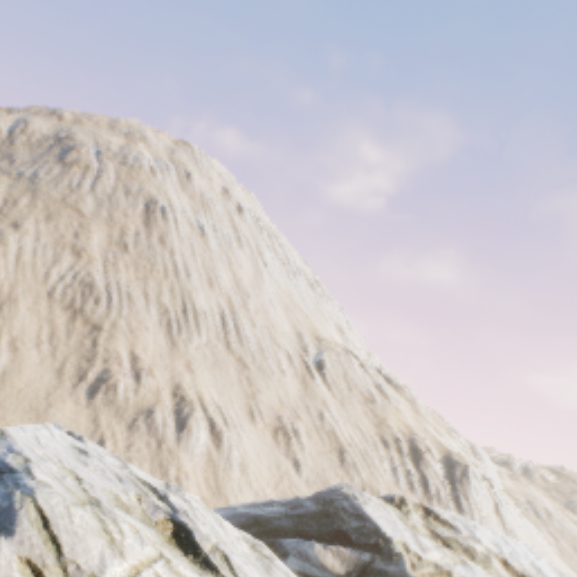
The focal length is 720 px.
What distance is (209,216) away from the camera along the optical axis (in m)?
79.4

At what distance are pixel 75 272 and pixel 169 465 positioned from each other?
2161 centimetres

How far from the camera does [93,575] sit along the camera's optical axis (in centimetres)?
1093

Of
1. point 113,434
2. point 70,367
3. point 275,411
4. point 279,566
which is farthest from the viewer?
point 275,411

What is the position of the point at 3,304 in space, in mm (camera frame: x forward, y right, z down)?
(49593, -20078, 1154)

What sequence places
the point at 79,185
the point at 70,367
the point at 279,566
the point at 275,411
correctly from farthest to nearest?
1. the point at 79,185
2. the point at 275,411
3. the point at 70,367
4. the point at 279,566

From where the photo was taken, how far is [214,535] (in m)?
16.6

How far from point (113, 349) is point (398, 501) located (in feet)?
90.5

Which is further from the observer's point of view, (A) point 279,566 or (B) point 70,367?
(B) point 70,367

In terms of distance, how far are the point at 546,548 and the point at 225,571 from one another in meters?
59.9

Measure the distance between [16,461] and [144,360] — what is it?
37976 millimetres

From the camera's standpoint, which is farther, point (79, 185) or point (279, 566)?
point (79, 185)

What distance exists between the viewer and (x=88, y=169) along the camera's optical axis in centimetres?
7351

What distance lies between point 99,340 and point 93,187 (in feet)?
82.1

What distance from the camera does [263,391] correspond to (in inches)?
2223

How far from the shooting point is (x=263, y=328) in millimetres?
66143

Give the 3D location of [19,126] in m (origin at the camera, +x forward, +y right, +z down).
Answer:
(81.22, -29.55, -16.87)

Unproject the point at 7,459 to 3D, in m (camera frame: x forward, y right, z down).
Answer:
(13.10, -5.46, 3.26)

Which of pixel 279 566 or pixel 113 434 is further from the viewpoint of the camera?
pixel 113 434

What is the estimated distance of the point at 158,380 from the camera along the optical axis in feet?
161

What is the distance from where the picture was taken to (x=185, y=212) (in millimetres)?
75564

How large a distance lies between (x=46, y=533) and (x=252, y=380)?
46.3 meters

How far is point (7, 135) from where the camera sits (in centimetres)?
7909
